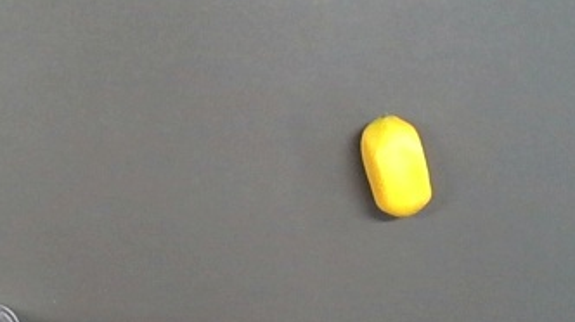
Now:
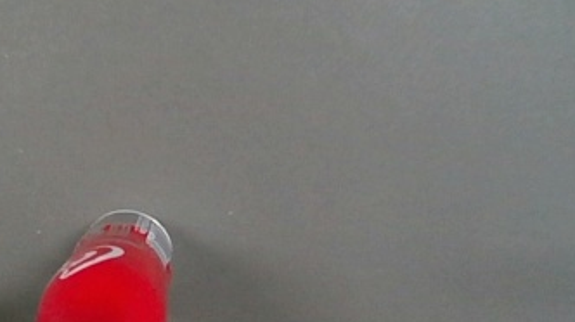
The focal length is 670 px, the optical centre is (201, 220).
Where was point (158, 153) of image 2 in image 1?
[6, 266]
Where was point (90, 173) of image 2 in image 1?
out of view
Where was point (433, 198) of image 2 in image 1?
[185, 286]
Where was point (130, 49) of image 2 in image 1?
out of view
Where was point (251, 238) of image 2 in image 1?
[70, 316]
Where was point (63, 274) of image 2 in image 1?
out of view
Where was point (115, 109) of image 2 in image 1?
out of view
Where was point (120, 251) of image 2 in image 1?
out of view
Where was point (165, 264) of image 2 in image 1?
out of view
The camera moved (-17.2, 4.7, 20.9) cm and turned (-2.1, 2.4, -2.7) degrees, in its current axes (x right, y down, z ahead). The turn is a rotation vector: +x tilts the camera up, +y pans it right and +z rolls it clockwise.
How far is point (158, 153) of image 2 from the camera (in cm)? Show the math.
Same point in image 1: (6, 266)
Lens distortion: small
Without the rotation = (6, 266) rotated by (2.1, -2.4, 2.7) degrees = (-26, 232)
Shift in x = -26 - 158 = -184 px
Pixels from centre = -26 - 201 = -227 px
Depth = (focal length × move right - pixels from centre × move ahead) / shift = (670 × (-17.2) - (-227) × 20.9) / (-184) = (-11524 - (-4744.3)) / (-184) = -6779.7 / (-184) = 36.8 cm
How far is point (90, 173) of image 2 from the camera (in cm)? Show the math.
Same point in image 1: out of view, so can't triangulate
Estimated depth ≈ 36.6 cm
